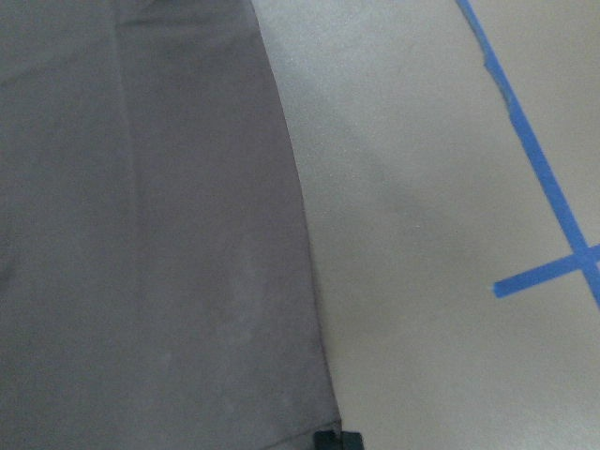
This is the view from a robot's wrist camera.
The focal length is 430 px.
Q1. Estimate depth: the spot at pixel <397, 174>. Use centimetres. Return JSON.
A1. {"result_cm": 28.7}

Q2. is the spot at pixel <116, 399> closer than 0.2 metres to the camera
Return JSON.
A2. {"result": false}

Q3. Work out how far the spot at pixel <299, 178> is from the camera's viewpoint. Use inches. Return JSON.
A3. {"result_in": 11.6}

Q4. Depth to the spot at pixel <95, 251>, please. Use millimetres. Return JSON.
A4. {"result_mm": 301}

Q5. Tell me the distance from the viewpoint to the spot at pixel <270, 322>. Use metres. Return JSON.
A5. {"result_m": 0.277}

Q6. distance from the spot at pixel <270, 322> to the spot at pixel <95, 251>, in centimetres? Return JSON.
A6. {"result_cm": 13.3}

